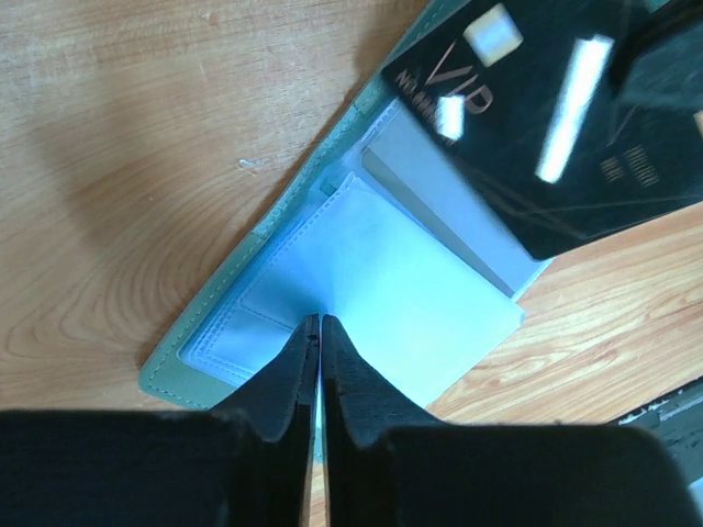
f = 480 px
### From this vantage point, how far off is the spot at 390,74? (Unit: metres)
About 0.122 m

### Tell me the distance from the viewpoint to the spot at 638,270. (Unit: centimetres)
About 22.4 cm

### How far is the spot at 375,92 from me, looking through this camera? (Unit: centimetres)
About 12.8 cm

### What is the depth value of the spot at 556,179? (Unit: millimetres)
About 134 mm

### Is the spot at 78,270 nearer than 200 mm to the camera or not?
Yes

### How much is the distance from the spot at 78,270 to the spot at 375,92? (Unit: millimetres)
About 91 mm

